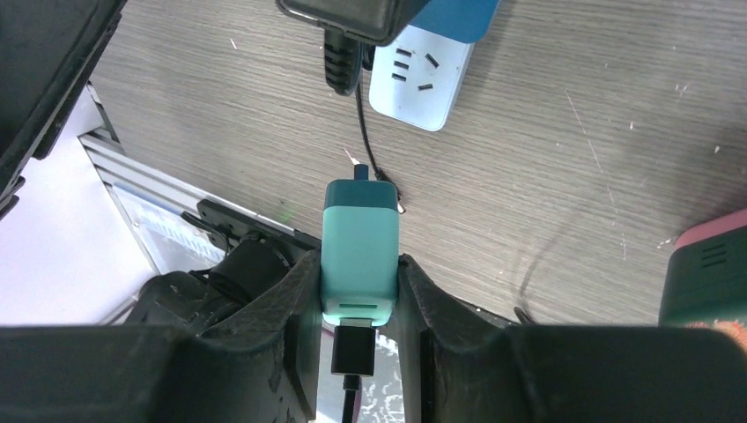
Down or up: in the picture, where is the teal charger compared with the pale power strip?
down

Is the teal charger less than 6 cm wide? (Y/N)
Y

